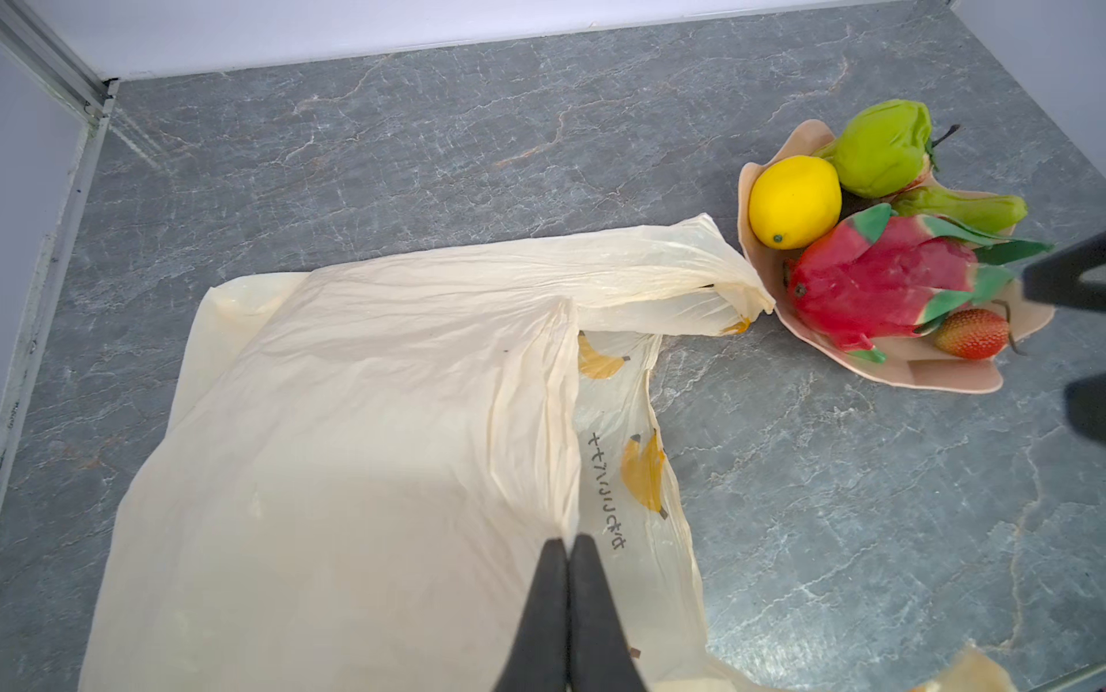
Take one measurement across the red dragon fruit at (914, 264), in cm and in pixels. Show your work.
True span ≈ 8.7 cm
Opposite edges: (880, 204), (945, 317)
Span in the image = √((945 − 880)² + (317 − 204)²) = 130 px
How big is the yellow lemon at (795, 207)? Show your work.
True span ≈ 7.4 cm
Opposite edges: (795, 155), (795, 248)
Span in the image = 248 − 155 = 93 px
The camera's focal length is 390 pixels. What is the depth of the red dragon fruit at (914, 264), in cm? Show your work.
Depth = focal length × true span / span in the image = 390 × 8.7 / 130 = 26.1 cm
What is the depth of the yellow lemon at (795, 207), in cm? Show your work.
Depth = focal length × true span / span in the image = 390 × 7.4 / 93 = 31.0 cm
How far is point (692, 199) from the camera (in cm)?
41.6
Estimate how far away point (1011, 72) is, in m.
0.528
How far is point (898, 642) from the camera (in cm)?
27.7
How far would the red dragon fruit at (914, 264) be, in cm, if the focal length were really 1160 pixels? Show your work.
Depth = focal length × true span / span in the image = 1160 × 8.7 / 130 = 77.6 cm
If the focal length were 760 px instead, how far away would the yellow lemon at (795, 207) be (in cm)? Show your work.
Depth = focal length × true span / span in the image = 760 × 7.4 / 93 = 60.5 cm
